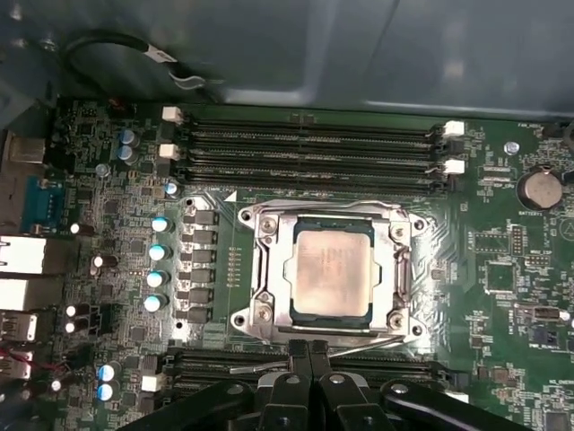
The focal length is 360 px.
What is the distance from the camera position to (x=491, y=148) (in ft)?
0.65

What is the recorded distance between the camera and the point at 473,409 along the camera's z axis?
0.314ft

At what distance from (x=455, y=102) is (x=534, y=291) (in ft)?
0.36

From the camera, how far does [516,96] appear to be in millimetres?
179

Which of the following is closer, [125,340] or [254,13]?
[254,13]

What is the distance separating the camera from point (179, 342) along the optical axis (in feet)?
0.62

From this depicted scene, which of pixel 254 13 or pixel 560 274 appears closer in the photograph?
pixel 254 13

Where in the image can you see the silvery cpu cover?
(268,260)

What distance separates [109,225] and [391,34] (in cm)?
16.6

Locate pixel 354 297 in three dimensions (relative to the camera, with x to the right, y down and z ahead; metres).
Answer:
(0.036, 0.040, 0.182)

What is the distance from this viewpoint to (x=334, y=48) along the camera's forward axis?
0.15 metres

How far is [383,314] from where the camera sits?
0.597 feet

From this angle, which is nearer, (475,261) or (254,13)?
(254,13)

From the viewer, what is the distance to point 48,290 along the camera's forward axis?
0.18 m

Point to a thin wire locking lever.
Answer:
[244, 370]

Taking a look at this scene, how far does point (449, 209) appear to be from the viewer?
0.640 feet

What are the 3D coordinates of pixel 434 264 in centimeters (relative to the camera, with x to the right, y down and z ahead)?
(8.1, 2.4, 19.2)

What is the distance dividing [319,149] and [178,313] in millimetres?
116

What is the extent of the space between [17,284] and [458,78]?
22.6 centimetres
